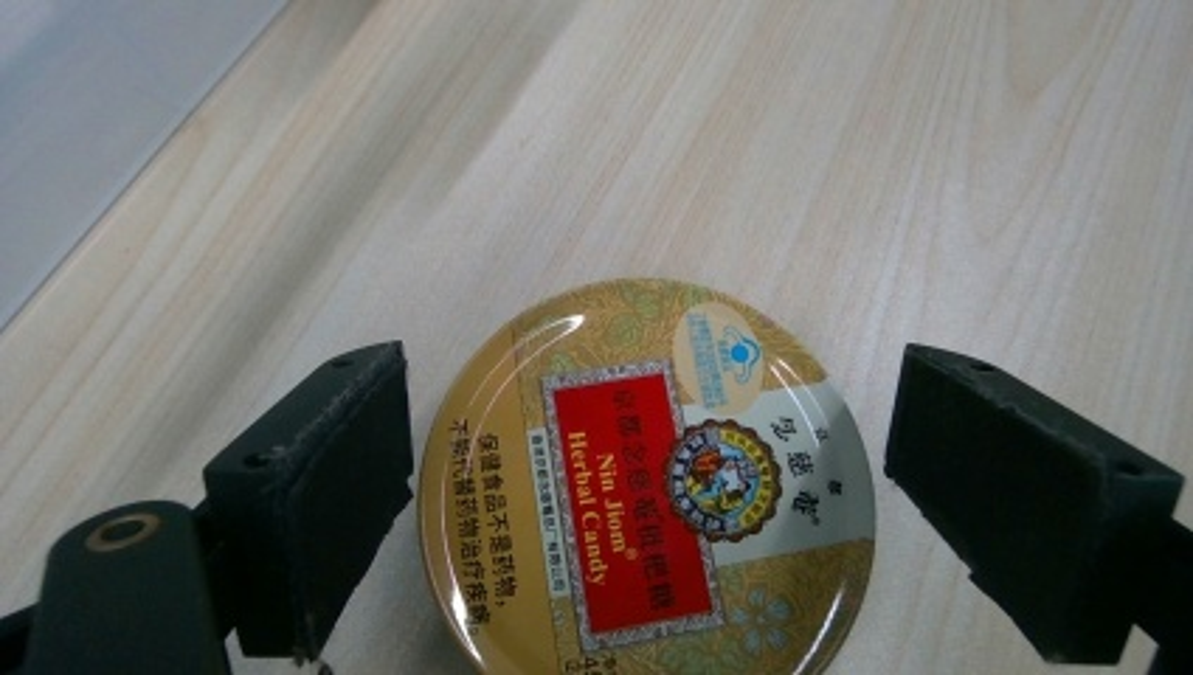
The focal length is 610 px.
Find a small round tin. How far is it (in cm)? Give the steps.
Position in the image: (648, 490)
Endpoints: (420, 479), (867, 473)
Span in the image = √((867 − 420)² + (479 − 473)²) = 447 px
Physical span ≈ 6.9 cm
Depth = focal length × physical span ÷ span in the image = 610 × 6.9 ÷ 447 = 9.4 cm
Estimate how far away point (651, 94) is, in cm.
14.4
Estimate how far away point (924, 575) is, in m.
0.114
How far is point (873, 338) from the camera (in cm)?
12.8
